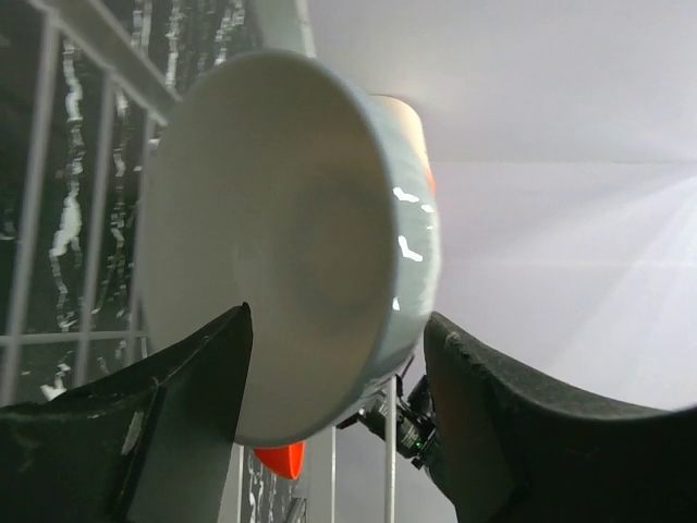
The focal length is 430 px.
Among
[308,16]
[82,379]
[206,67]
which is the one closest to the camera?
[82,379]

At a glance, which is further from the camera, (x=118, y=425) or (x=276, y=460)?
(x=276, y=460)

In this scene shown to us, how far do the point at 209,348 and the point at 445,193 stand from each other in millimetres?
939

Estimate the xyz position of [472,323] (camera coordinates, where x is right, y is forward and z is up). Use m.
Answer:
(0.285, 0.923, -0.127)

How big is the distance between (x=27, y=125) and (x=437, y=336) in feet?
0.550

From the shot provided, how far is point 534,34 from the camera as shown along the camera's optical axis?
1.999 ft

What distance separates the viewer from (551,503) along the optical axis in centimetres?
6.3

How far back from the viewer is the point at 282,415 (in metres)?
0.150

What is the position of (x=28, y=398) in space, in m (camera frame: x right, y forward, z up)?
(-0.117, 0.159, -0.050)

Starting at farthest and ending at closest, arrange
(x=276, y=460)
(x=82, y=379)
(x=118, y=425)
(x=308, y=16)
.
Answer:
(x=308, y=16) → (x=276, y=460) → (x=82, y=379) → (x=118, y=425)

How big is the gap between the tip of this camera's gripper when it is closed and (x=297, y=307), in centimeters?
3.9

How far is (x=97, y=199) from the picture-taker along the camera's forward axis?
7.95 inches

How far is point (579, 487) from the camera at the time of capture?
56 mm

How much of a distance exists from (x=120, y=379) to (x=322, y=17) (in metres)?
0.607

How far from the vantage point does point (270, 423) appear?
0.148 m

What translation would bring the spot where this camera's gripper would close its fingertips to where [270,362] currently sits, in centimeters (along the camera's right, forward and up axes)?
(-2.6, 2.3, -2.1)

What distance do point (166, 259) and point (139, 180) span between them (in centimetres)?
8.0

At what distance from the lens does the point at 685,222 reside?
3.066 ft

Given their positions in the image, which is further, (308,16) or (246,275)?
(308,16)

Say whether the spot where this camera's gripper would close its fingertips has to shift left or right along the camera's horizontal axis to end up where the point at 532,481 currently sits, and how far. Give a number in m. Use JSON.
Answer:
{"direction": "right", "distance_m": 0.031}

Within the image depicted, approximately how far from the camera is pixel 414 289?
12.5 cm

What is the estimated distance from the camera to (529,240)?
3.118 ft

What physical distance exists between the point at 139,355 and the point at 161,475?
0.183 m

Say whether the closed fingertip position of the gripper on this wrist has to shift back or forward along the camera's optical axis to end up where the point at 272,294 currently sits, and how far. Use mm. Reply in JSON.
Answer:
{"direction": "forward", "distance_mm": 38}

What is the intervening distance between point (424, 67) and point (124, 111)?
573mm

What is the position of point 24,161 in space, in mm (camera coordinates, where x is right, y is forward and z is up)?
(-118, 158, 38)

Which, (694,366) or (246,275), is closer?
(246,275)
